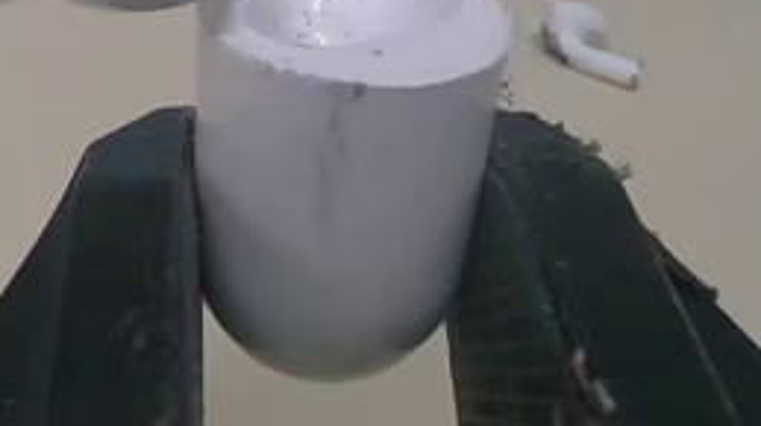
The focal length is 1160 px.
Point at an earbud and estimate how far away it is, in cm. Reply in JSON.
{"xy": [574, 27], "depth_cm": 29.7}
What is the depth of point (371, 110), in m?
0.071
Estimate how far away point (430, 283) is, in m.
0.080
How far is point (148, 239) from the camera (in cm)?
7.2
